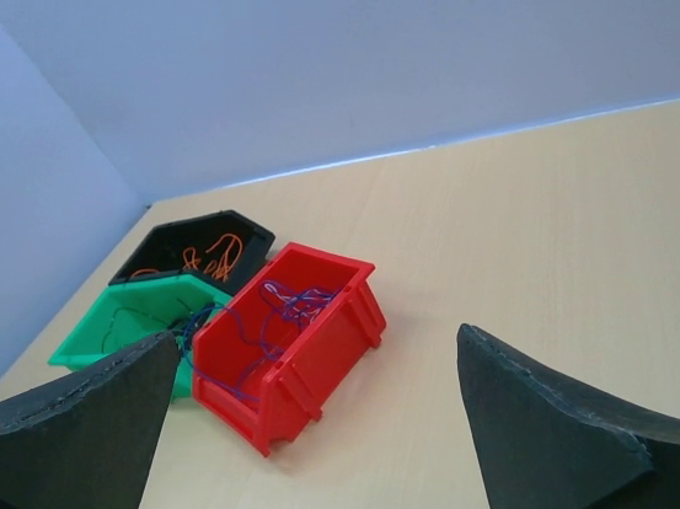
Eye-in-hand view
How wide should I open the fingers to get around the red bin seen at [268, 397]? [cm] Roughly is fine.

13 cm

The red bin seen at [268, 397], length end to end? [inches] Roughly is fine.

7 in

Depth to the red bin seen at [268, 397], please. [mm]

384 mm

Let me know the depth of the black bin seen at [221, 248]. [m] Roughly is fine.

0.66 m

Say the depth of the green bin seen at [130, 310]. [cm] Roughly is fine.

60 cm

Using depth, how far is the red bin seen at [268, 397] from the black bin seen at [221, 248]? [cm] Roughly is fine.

32 cm

